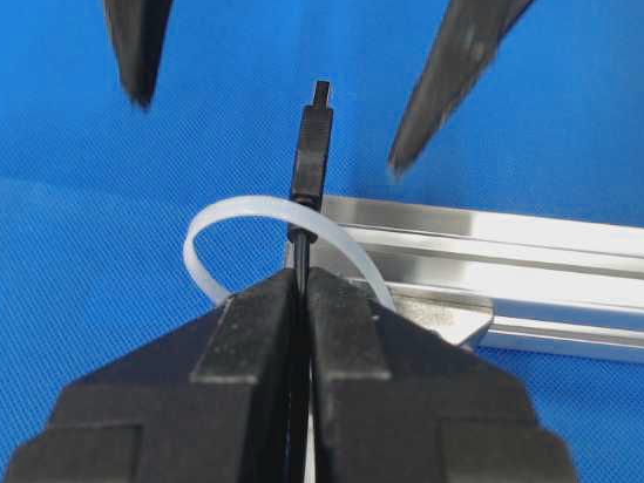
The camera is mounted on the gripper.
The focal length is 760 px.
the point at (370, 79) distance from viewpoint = 274 mm
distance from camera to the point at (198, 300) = 220 mm
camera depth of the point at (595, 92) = 273 mm
